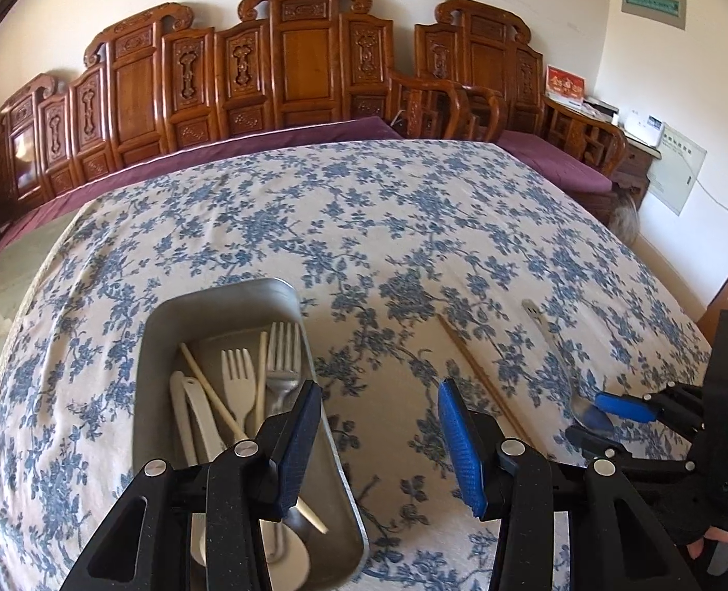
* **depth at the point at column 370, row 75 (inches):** 42
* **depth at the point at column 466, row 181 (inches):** 20
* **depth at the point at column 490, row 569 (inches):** 5
